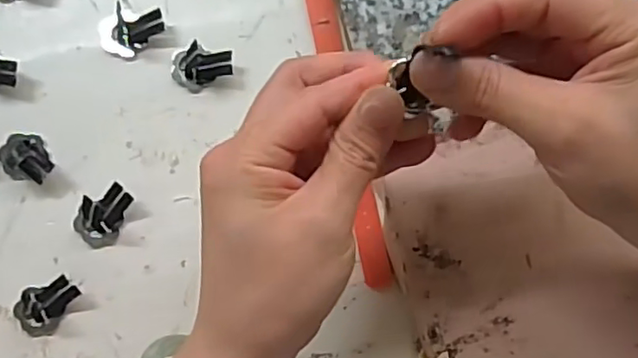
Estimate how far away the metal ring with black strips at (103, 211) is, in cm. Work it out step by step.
Opposite edges: (117, 182), (90, 246)
Actual size ≈ 3.7 cm
Size in pixels = √((117 − 90)² + (246 − 182)²) = 69 px
Focal length ≈ 610 px
Distance = focal length × actual size ÷ size in pixels = 610 × 3.7 ÷ 69 = 32.7 cm
